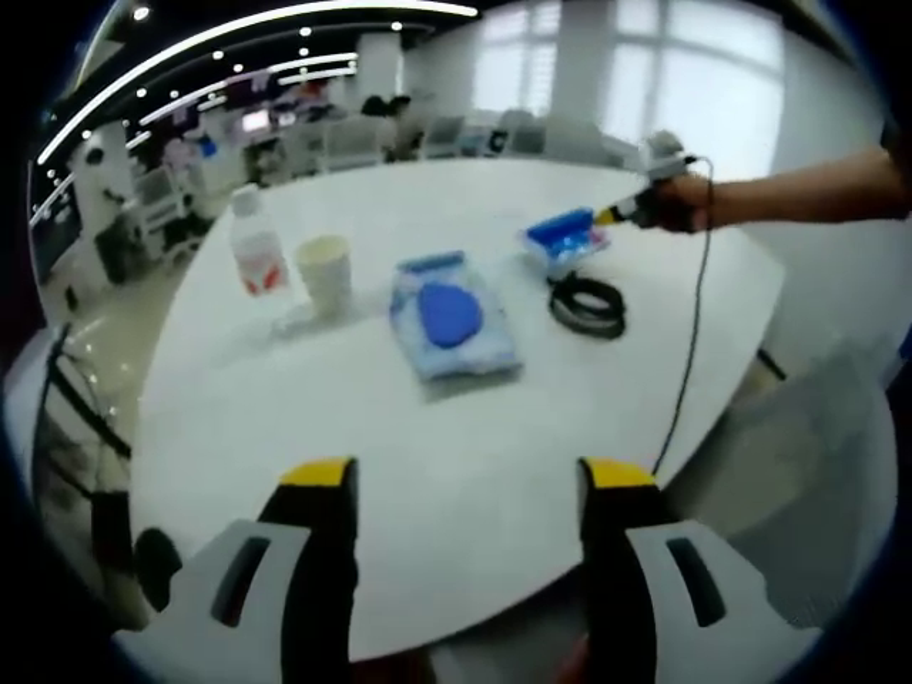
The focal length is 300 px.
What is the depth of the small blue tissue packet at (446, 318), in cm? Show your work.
Physical size ≈ 13.1 cm
Edge pixels: (396, 335), (498, 301)
Size in the image = √((498 - 396)² + (335 - 301)²) = 108 px
Depth = focal length × physical size / size in the image = 300 × 13.1 / 108 = 36.4 cm
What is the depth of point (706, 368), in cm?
32.3
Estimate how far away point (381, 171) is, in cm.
89.2
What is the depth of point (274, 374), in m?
0.275
